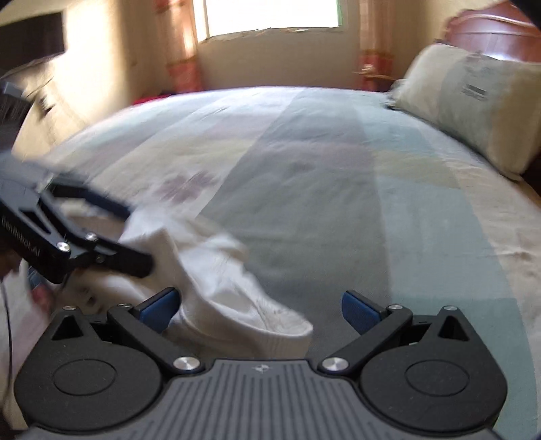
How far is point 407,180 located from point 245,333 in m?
0.36

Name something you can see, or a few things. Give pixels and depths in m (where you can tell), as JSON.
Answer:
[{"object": "bright window", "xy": [270, 13]}, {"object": "dark screen", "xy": [30, 47]}, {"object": "shirt", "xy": [216, 270], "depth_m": 0.167}, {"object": "pillow", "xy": [473, 101]}]

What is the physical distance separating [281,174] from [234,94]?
3.021 ft

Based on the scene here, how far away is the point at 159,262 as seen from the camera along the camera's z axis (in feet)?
0.46

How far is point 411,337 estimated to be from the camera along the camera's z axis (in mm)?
79

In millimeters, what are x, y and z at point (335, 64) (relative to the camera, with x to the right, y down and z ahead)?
(640, -1474, 1798)

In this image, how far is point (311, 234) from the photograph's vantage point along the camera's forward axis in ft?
0.93

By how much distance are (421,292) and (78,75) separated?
2.49 meters

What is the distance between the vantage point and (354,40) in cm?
162.9

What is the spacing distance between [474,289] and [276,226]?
242mm

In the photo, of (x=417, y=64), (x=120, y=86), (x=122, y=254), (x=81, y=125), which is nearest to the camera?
(x=122, y=254)

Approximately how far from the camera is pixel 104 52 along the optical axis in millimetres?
1535

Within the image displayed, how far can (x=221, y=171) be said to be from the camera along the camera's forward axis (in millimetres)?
423

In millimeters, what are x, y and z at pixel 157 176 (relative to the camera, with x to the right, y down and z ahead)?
(-201, -107, 443)

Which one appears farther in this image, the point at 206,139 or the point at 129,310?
the point at 206,139

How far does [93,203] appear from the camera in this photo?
20.1 cm

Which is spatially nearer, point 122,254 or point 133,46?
point 122,254

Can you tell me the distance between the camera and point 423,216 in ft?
0.95
